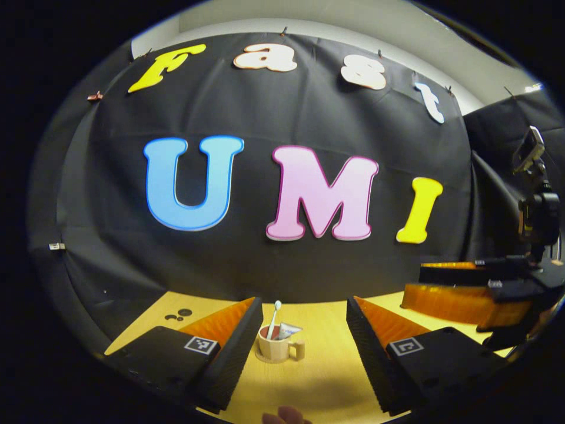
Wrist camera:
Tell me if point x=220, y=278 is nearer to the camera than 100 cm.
yes
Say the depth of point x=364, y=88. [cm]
49.9 cm.
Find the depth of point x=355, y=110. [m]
About 0.523 m from the camera.
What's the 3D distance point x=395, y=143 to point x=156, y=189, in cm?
82.8 cm
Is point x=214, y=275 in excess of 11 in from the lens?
yes
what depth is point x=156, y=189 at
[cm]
Estimated at 49.7 cm.
